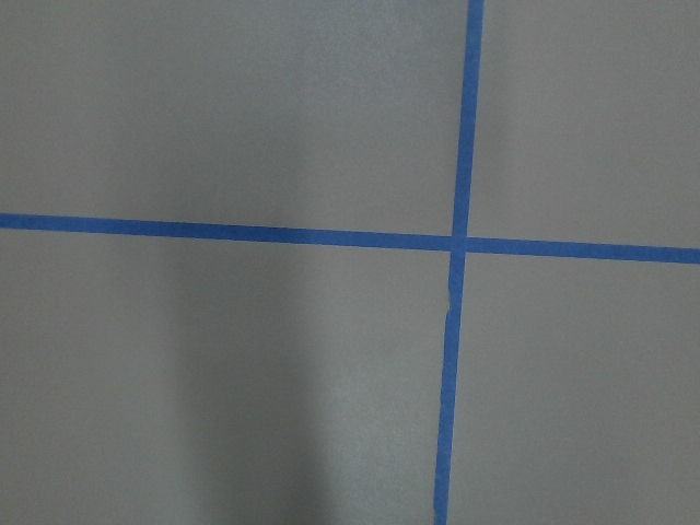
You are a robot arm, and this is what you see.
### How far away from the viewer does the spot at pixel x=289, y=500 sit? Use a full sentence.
In camera coordinates, the spot at pixel x=289, y=500 has a depth of 35.1 centimetres.

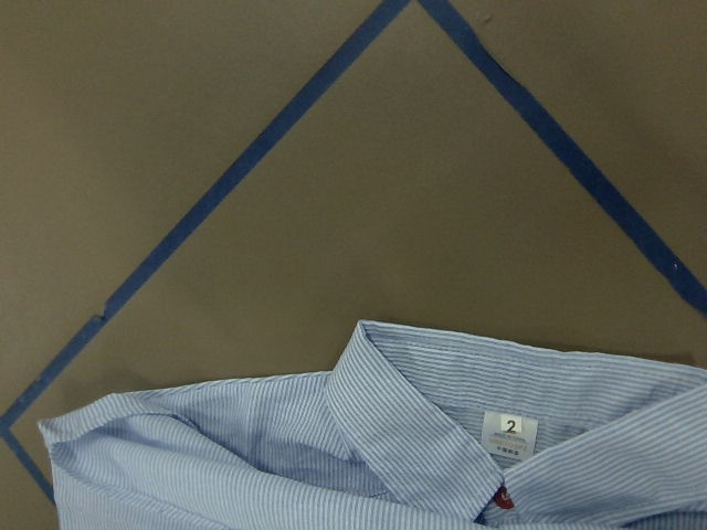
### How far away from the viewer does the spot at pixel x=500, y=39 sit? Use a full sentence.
In camera coordinates, the spot at pixel x=500, y=39 has a depth of 23.5 centimetres.

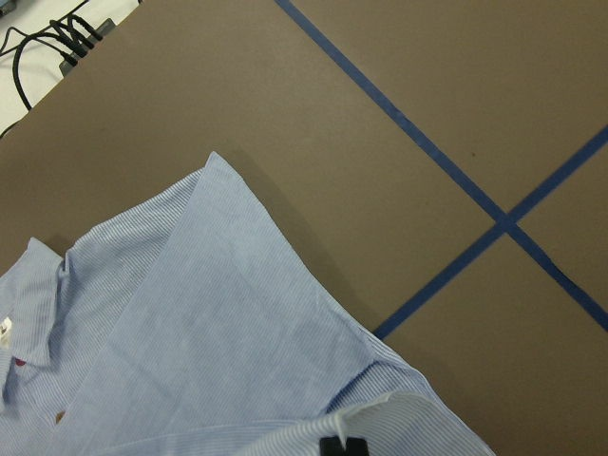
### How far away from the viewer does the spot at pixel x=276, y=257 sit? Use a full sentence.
In camera coordinates, the spot at pixel x=276, y=257 has a depth of 37.3 centimetres.

